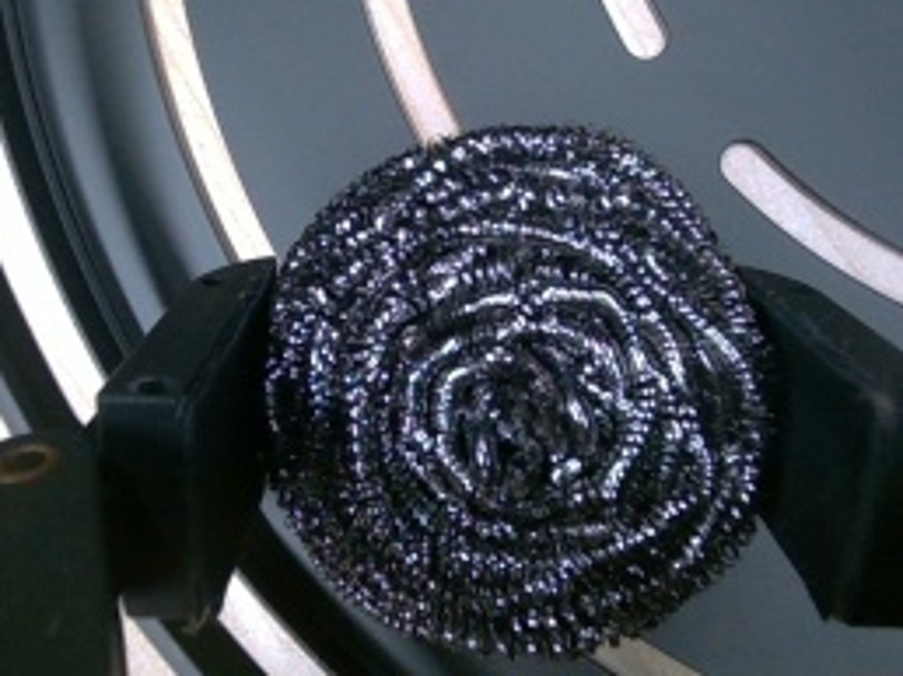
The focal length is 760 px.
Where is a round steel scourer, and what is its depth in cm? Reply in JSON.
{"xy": [519, 345], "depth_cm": 7.0}
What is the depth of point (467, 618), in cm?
7.3
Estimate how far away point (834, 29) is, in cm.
13.2
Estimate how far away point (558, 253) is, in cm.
7.1
